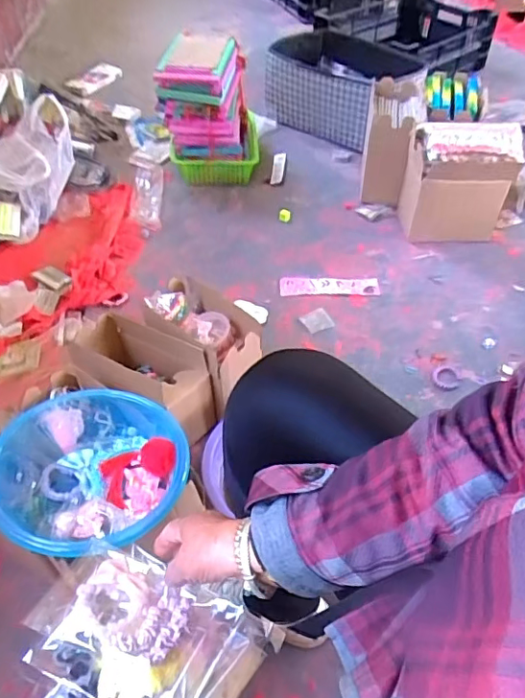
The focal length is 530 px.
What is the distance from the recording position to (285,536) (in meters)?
0.361

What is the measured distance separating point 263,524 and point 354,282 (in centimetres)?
104.8

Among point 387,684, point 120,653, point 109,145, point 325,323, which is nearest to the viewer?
point 387,684

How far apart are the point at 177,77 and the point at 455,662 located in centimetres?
158.8

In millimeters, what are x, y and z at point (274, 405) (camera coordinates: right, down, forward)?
(11, 51, 465)

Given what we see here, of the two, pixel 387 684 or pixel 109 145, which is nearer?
pixel 387 684

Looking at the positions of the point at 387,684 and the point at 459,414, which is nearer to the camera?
the point at 387,684

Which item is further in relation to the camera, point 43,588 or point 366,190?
point 366,190

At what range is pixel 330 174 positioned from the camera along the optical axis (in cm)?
177.3

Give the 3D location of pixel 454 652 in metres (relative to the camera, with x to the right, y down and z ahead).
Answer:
(0.086, 0.135, 0.211)

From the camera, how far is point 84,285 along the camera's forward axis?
1322 mm

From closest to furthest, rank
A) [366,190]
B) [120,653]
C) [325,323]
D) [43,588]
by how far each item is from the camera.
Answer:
[120,653], [43,588], [325,323], [366,190]

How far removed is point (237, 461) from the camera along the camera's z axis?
0.455m

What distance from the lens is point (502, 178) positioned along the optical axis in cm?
139.2

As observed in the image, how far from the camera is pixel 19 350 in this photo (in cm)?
112.2

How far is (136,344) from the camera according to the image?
991mm

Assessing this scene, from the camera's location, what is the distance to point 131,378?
867mm

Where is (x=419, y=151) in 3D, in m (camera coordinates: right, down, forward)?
(0.380, -0.451, 1.376)

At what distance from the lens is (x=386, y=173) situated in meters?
1.546

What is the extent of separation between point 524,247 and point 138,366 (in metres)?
1.085

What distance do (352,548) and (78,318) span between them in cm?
104.1

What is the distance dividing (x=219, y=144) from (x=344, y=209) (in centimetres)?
38.3

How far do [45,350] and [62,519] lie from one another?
0.594 m
